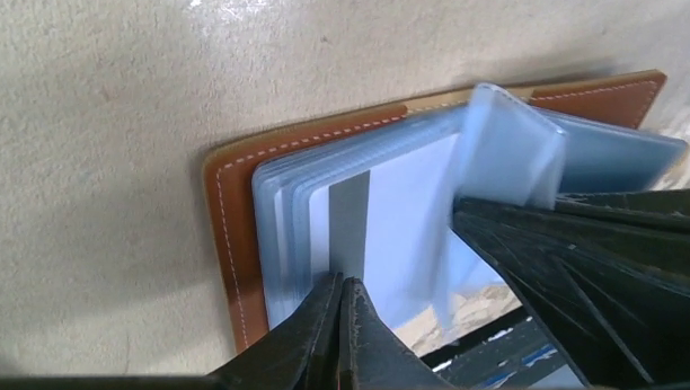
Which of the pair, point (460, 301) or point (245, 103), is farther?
point (460, 301)

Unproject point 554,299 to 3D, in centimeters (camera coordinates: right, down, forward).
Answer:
(7.1, 3.6, 16.0)

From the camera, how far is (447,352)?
0.266 m

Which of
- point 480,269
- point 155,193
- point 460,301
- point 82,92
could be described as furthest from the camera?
point 460,301

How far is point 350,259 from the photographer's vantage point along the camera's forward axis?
149 mm

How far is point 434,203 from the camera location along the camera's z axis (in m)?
0.158

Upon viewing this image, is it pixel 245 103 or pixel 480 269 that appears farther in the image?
pixel 480 269

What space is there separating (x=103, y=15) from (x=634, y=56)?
0.580 ft

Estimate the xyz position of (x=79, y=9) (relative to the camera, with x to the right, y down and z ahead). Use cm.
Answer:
(-4.6, -3.2, 8.7)

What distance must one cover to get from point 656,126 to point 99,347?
0.243 m

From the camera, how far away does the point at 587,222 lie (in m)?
0.140

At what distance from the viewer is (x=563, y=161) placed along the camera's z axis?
14.7 cm

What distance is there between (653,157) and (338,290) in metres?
0.132

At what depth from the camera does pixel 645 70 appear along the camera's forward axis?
7.31 inches

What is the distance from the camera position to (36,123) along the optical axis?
95mm

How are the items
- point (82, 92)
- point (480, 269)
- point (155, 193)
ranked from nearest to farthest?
1. point (82, 92)
2. point (155, 193)
3. point (480, 269)

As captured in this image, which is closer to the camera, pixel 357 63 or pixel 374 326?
pixel 374 326

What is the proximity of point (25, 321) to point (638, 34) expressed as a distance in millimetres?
211

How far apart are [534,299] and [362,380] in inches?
4.33

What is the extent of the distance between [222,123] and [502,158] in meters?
0.087

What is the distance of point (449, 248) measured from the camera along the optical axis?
179mm

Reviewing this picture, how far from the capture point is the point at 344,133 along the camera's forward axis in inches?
5.09

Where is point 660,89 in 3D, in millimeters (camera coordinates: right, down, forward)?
(127, -42, 188)
